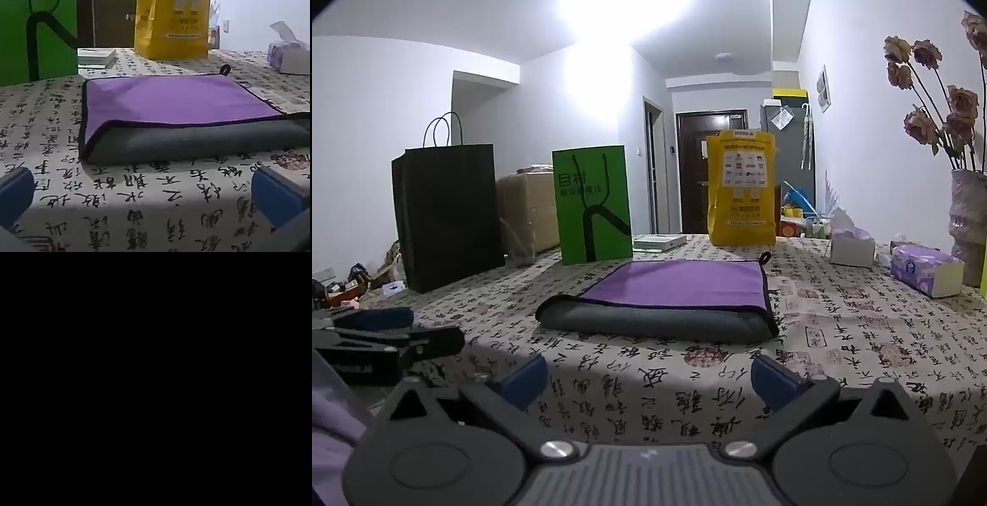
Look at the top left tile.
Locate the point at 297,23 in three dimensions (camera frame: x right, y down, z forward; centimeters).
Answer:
(64.0, -44.0, 137.6)

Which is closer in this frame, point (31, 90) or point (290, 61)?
point (31, 90)

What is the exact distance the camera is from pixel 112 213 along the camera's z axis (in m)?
0.27

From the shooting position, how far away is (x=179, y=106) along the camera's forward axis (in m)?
0.50

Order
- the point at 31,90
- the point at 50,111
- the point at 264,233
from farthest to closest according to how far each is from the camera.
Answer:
the point at 31,90 > the point at 50,111 > the point at 264,233

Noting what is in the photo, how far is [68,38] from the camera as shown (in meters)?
0.65

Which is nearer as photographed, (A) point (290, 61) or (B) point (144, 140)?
(B) point (144, 140)

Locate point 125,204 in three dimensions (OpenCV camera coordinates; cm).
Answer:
(-2.3, 6.5, 27.7)

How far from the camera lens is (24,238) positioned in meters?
0.27

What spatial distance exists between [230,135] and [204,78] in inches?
12.55

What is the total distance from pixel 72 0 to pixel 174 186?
47.5cm

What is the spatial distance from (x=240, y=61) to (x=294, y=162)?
589 millimetres

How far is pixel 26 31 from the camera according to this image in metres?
0.58

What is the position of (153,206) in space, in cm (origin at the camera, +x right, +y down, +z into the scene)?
(-0.1, 6.7, 27.9)

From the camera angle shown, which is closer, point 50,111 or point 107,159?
point 107,159

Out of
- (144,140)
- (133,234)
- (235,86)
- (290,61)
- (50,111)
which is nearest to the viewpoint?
(133,234)

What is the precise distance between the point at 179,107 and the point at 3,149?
25.7cm

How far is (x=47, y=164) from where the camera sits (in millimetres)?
330

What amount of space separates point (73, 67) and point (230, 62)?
0.42 metres

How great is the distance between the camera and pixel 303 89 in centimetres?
64.0

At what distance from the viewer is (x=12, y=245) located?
6.8 cm

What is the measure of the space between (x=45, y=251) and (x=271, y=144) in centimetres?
26.4

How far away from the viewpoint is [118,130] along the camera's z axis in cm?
34.5
